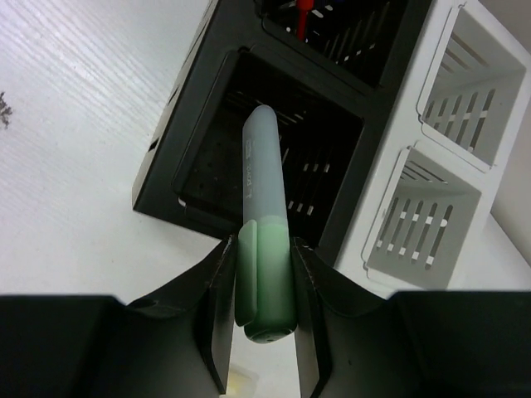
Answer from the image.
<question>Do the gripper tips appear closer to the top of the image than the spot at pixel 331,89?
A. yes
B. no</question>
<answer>B</answer>
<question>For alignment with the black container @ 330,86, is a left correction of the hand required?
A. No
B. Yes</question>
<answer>A</answer>
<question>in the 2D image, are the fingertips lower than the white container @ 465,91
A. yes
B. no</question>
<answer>A</answer>
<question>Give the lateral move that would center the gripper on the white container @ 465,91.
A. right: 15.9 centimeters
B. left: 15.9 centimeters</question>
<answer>A</answer>
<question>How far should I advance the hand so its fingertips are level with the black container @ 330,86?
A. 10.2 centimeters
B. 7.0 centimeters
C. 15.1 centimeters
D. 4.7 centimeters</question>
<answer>B</answer>
